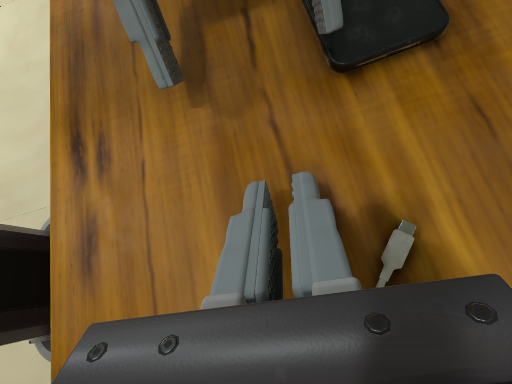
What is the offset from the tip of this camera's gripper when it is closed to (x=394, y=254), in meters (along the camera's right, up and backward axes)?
(0.060, -0.030, -0.006)

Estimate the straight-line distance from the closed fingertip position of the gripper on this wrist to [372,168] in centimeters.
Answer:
6.5

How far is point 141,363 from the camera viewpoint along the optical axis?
0.061 metres

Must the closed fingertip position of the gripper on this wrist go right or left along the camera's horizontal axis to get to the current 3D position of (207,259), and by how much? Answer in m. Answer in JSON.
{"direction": "left", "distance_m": 0.046}

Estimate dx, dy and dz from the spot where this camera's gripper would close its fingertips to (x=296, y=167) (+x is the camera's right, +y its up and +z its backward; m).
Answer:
(0.011, 0.020, -0.037)

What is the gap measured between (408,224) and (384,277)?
3.2 centimetres

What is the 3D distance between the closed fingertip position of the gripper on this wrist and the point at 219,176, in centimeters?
6.4

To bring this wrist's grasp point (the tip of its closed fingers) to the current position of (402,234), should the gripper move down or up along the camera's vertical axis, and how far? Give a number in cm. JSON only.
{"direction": "down", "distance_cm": 1.9}

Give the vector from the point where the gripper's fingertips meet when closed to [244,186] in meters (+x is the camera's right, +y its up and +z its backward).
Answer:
(-0.022, 0.008, -0.042)

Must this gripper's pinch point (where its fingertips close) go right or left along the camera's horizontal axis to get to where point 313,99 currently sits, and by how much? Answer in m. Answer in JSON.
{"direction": "right", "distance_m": 0.024}

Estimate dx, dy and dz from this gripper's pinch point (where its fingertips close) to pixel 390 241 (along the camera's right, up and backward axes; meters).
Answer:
(0.059, -0.023, -0.009)

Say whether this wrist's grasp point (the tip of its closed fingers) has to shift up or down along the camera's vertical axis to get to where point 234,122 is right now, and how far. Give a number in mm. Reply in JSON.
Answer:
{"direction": "up", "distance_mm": 54}

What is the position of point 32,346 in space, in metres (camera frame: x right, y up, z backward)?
(-0.753, -0.520, -0.987)

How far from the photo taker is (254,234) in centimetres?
10.8

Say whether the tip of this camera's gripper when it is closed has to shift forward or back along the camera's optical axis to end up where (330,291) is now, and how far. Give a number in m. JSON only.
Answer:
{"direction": "back", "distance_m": 0.078}

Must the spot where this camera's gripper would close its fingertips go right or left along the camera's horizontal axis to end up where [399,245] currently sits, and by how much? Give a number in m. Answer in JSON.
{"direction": "right", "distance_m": 0.063}

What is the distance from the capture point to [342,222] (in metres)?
0.175

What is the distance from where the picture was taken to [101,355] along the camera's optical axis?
0.214 feet
